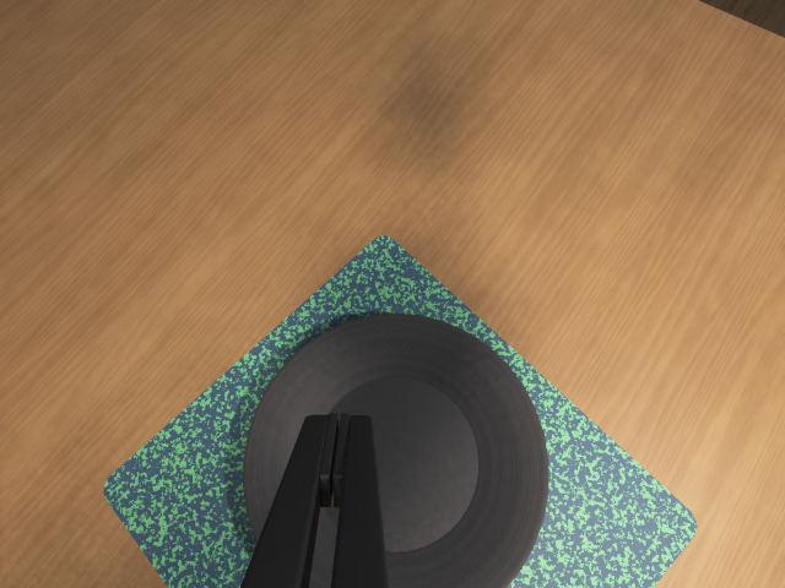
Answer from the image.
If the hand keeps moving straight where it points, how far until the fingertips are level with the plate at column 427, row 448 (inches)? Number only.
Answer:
7.5
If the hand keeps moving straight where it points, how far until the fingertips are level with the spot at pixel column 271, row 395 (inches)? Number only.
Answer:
8.2
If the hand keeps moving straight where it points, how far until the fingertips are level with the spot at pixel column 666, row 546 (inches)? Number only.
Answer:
5.6
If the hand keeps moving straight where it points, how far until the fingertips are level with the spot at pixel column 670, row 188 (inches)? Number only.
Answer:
13.1
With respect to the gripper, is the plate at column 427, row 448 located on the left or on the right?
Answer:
right
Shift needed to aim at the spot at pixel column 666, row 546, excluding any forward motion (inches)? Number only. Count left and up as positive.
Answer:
(-7.9, -8.8)
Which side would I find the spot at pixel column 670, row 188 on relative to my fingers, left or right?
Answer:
right
